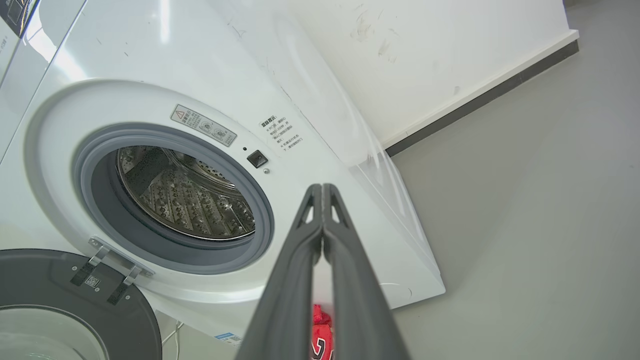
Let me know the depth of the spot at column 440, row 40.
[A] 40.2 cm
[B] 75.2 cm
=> B
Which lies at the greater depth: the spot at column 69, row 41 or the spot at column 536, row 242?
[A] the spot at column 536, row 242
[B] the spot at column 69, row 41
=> A
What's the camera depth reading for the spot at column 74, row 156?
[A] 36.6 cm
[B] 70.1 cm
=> A
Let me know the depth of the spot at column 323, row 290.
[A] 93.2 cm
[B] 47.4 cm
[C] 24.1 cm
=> B
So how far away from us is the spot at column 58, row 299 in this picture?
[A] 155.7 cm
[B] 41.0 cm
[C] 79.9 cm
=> B
